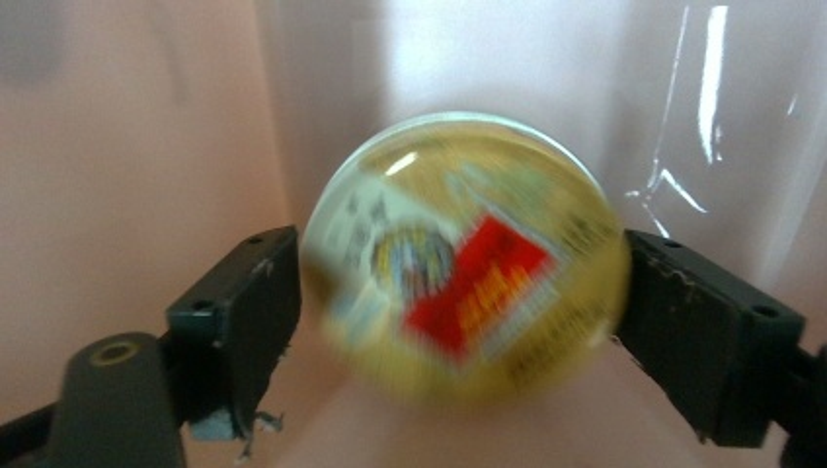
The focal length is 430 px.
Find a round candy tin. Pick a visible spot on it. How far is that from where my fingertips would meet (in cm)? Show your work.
Where the fingertips would meet: at (446, 258), depth ~ 11.2 cm
Round candy tin: at (467, 248), depth ~ 8.1 cm
Forward = object depth - fingertip depth = 8.1 - 11.2 = -3.1 cm
Right of the fingertips ~ 0.1 cm
Down from the fingertips ~ -0.4 cm
Total distance = sqrt(forward**2 + right**2 + down**2) = sqrt((-3.1)**2 + 0.1**2 + (-0.4)**2) = 3.1 cm
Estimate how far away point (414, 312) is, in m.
0.09
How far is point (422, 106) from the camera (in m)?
0.12
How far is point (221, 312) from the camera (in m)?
0.07
